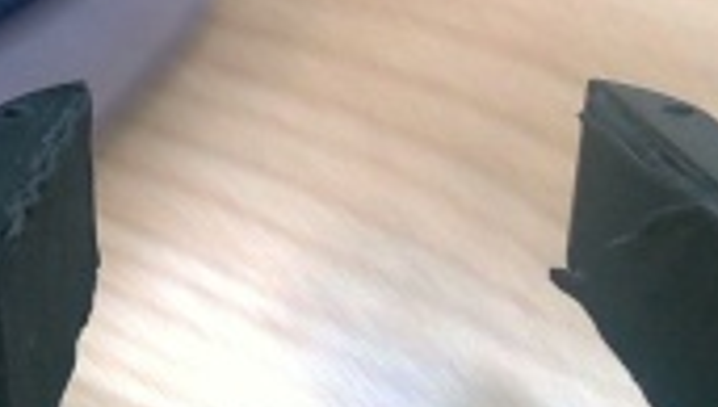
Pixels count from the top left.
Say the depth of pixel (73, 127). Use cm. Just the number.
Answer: 8.7
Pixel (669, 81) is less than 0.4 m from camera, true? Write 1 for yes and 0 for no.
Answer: 1
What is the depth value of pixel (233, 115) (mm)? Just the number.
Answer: 161
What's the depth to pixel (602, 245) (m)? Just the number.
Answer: 0.100
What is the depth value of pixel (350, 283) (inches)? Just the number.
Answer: 5.7
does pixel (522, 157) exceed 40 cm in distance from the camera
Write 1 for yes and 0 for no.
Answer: 0
